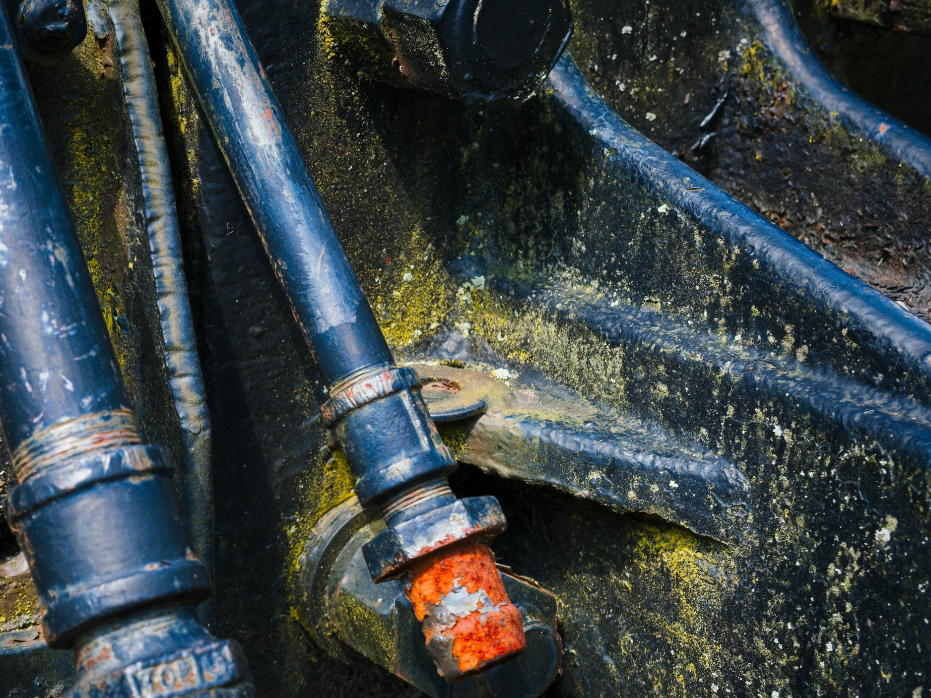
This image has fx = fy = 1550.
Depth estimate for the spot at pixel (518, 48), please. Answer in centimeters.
I'd say 63.9 centimeters.
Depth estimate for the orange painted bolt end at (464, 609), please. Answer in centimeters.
I'd say 56.3 centimeters.
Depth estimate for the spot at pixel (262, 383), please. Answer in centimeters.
I'd say 69.5 centimeters.
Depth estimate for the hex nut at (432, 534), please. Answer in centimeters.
I'd say 55.8 centimeters.
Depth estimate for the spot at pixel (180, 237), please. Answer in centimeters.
I'd say 66.5 centimeters.
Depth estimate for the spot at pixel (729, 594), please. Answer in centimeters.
I'd say 61.6 centimeters.
